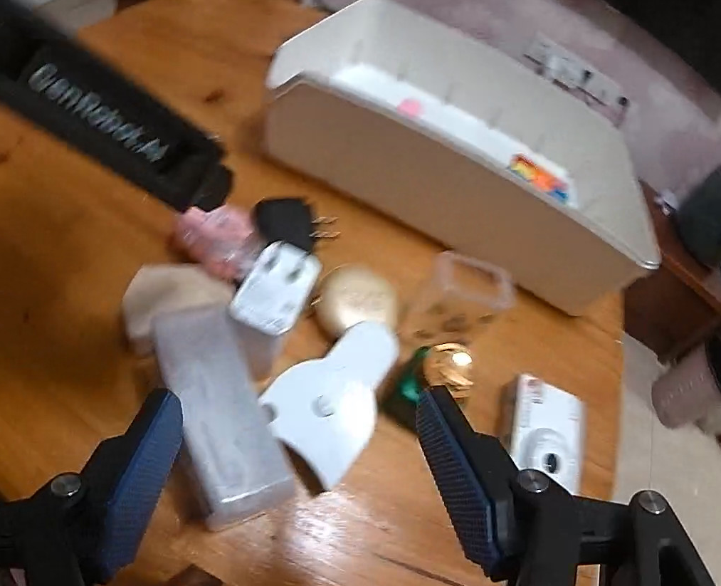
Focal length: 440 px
- How far away does pixel (x=547, y=152) sit from the point where this was shot?
- 45.5 cm
- Which one is more in the foreground, pixel (x=675, y=250) or pixel (x=214, y=6)?
- Pixel (x=214, y=6)
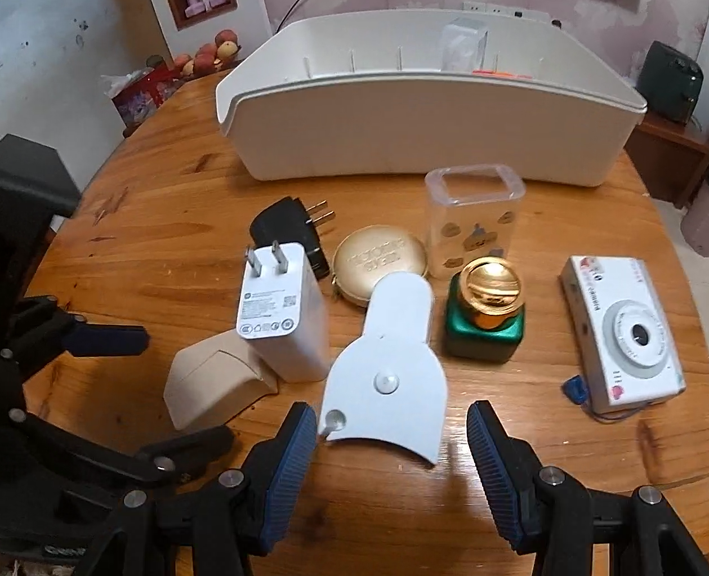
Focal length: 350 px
- How far away does pixel (x=480, y=456) sit from the point where this was shot?
- 9.4 cm
- Which one is more in the foreground, pixel (x=168, y=289) or pixel (x=649, y=126)?
- Pixel (x=168, y=289)
